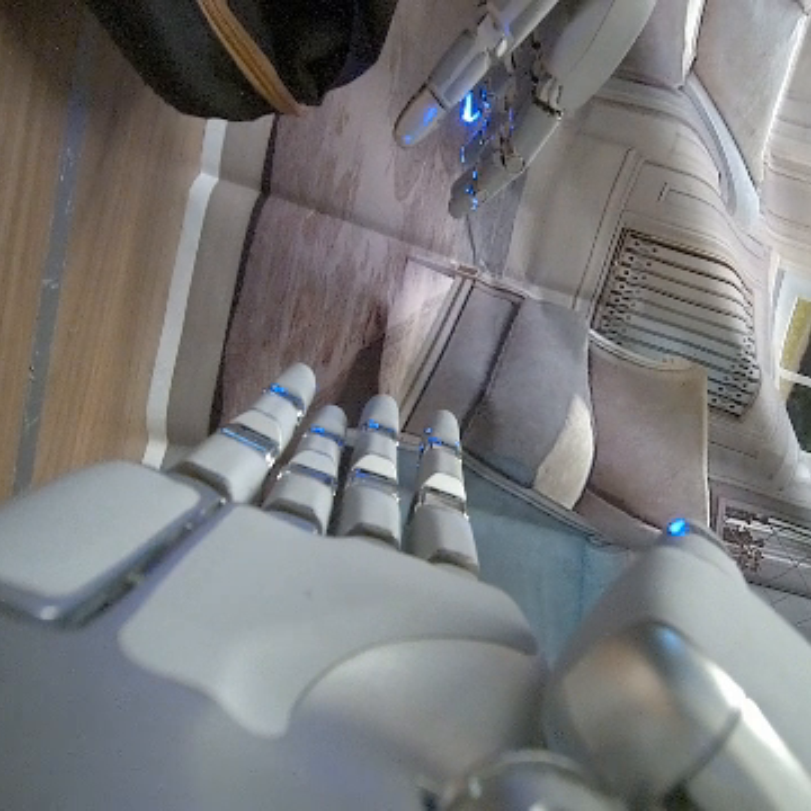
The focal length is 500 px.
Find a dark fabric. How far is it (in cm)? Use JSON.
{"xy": [537, 379], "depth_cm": 50.8}
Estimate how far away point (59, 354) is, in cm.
29.6
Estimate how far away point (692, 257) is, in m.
0.494
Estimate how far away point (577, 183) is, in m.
0.496
